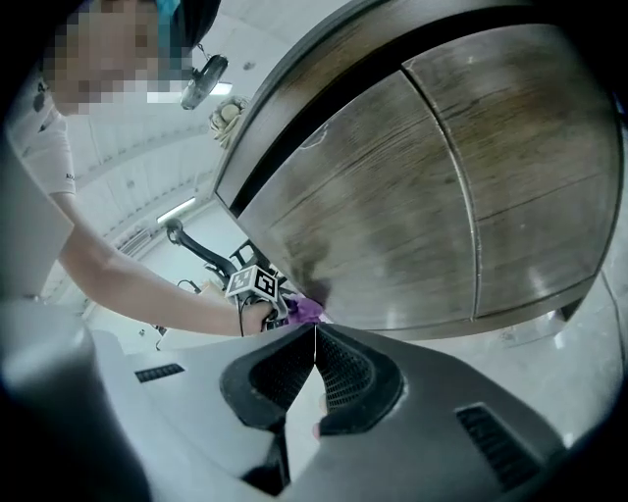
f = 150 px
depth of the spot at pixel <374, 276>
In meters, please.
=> The camera is 0.253 meters from the spot at pixel <374, 276>.
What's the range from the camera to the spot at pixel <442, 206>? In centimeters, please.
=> Estimated at 13.9 centimeters.
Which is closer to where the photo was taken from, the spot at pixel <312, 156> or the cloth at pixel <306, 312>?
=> The spot at pixel <312, 156>, I think.
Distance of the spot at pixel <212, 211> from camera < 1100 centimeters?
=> yes
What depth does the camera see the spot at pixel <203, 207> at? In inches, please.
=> Roughly 157.6 inches.
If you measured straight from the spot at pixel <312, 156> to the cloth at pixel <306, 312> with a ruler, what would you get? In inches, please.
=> My estimate is 14.2 inches.
